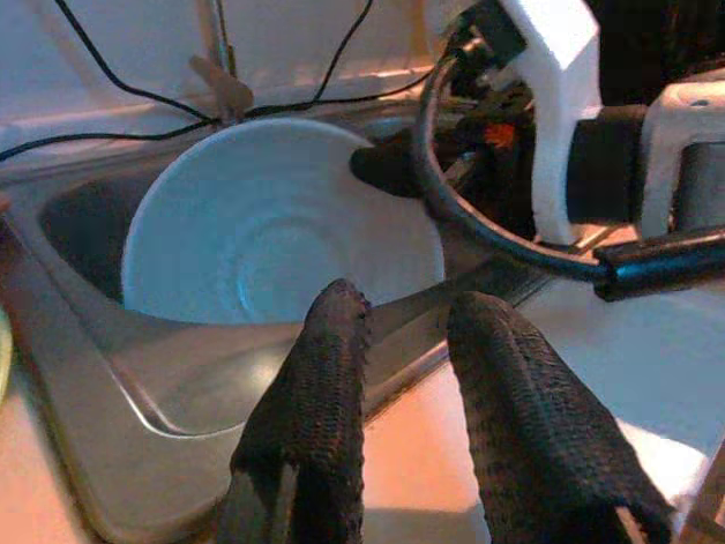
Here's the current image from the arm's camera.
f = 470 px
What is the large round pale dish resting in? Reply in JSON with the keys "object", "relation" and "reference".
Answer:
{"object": "large round pale dish", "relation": "in", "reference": "metal sink"}
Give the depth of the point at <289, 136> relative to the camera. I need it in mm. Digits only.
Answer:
251
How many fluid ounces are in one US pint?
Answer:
16 US fluid ounces
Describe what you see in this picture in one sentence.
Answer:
Two dark, textured gripper fingers point towards a metal sink holding a large, round, pale bluish dish, with a white robot arm and black cables nearby.
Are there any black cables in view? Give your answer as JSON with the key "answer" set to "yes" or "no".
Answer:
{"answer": "yes"}
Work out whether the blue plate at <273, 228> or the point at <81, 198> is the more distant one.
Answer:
point at <81, 198>
